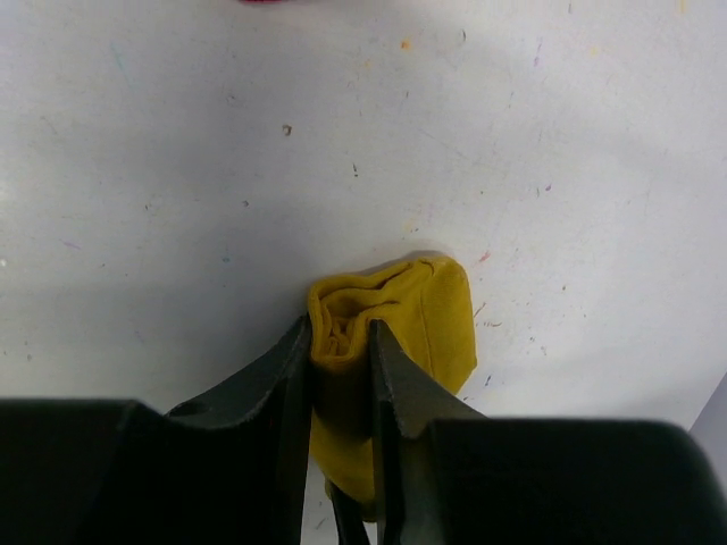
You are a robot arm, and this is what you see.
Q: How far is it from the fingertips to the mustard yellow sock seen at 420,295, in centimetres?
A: 3.5 centimetres.
